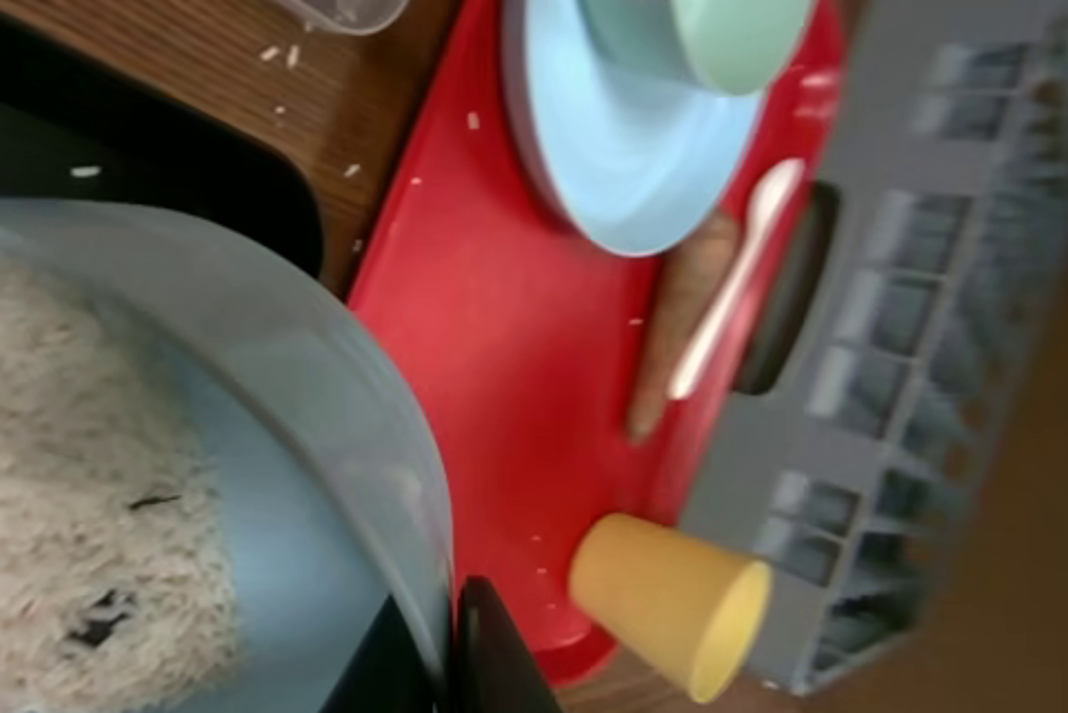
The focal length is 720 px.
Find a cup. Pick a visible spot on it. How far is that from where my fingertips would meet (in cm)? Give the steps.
Where the fingertips would meet: at (442, 612), depth ≈ 9.5 cm
Cup: at (667, 589), depth ≈ 35.2 cm
Forward = object depth − fingertip depth = 35.2 − 9.5 = 25.7 cm
Right of the fingertips ≈ 10.7 cm
Down from the fingertips ≈ 8.0 cm
Straight-line distance = √(forward² + right² + down²) = √(25.7² + 10.7² + 8.0²) = 29.0 cm
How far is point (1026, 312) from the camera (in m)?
0.78
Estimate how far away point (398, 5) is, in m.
0.21
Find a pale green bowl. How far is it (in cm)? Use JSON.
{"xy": [711, 34], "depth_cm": 29.5}
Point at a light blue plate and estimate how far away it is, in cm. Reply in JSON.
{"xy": [633, 141], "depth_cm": 31.3}
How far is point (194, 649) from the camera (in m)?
0.13
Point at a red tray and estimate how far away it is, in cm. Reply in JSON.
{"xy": [496, 303], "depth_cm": 28.8}
